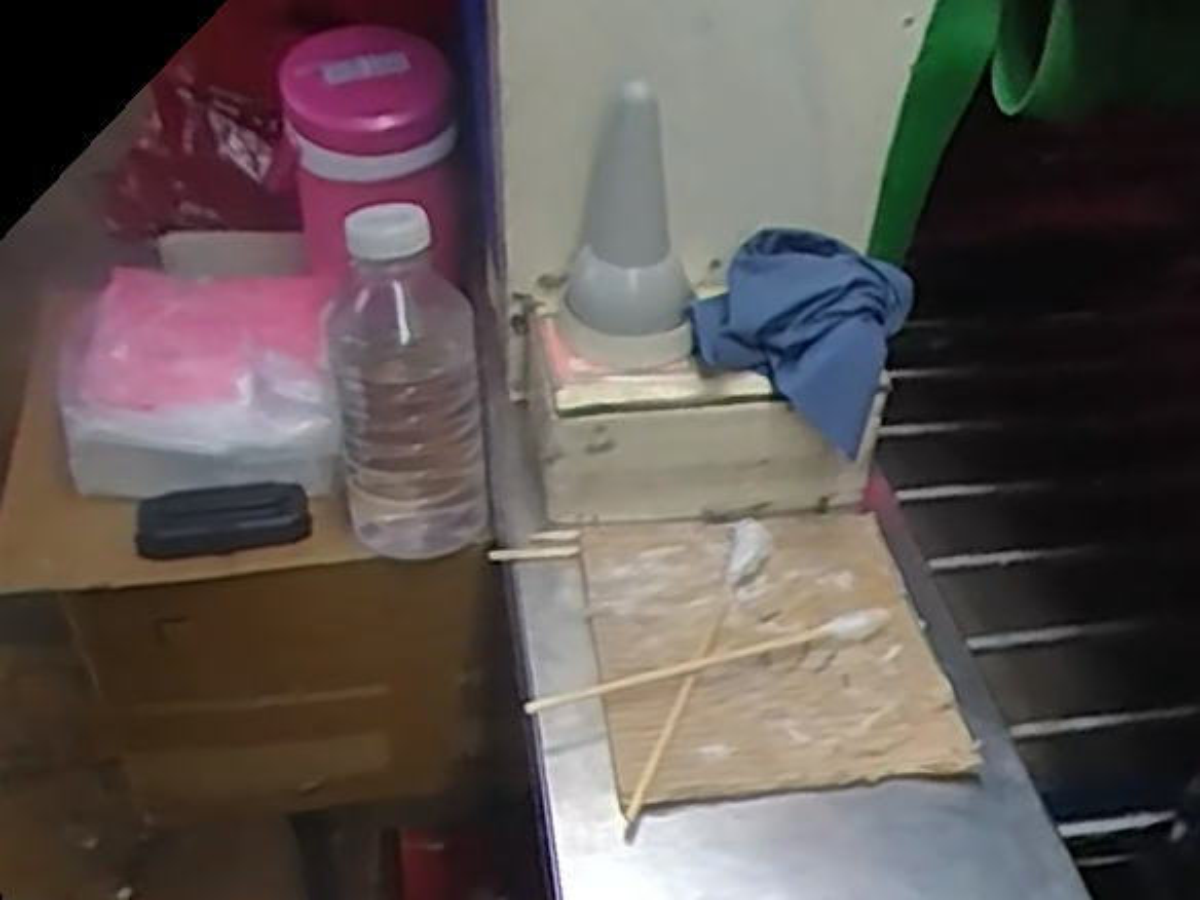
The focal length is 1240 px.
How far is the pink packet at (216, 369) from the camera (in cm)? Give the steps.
Edges: (59, 390), (333, 390)
Physical size ≈ 18.9 cm
Apparent size = 333 − 59 = 274 px
Depth = focal length × physical size / apparent size = 1240 × 18.9 / 274 = 85.5 cm
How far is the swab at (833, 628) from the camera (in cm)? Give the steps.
Edges: (525, 704), (890, 619)
Physical size ≈ 19.3 cm
Apparent size = √((890 − 525)² + (704 − 619)²) = 375 px
Depth = focal length × physical size / apparent size = 1240 × 19.3 / 375 = 63.8 cm
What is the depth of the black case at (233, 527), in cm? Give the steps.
Edges: (134, 534), (311, 516)
Physical size ≈ 11.6 cm
Apparent size = √((311 − 134)² + (534 − 516)²) = 178 px
Depth = focal length × physical size / apparent size = 1240 × 11.6 / 178 = 80.8 cm
